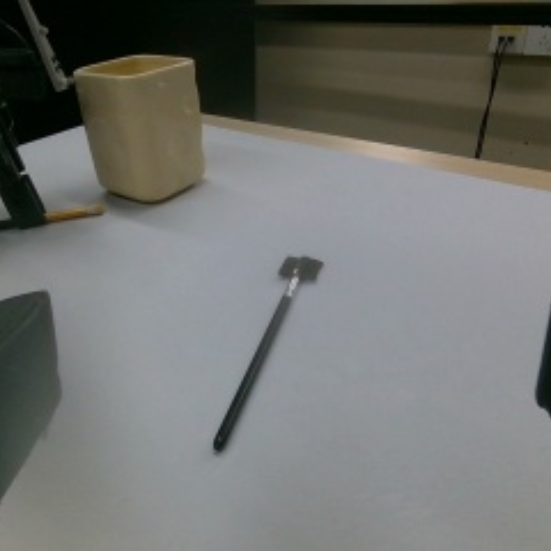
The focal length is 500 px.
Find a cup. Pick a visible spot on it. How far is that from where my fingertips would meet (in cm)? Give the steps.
Where the fingertips would meet: pixel (290, 313), depth ≈ 11.2 cm
Cup: pixel (136, 88), depth ≈ 38.6 cm
Forward = object depth − fingertip depth = 38.6 − 11.2 = 27.4 cm
Right of the fingertips ≈ -9.8 cm
Down from the fingertips ≈ -15.4 cm
Total distance = √(forward² + right² + down²) = √(27.4² + (-9.8)² + (-15.4)²) = 32.9 cm
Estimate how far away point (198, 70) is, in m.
1.33
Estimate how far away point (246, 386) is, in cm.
24.6
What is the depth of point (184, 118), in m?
0.43
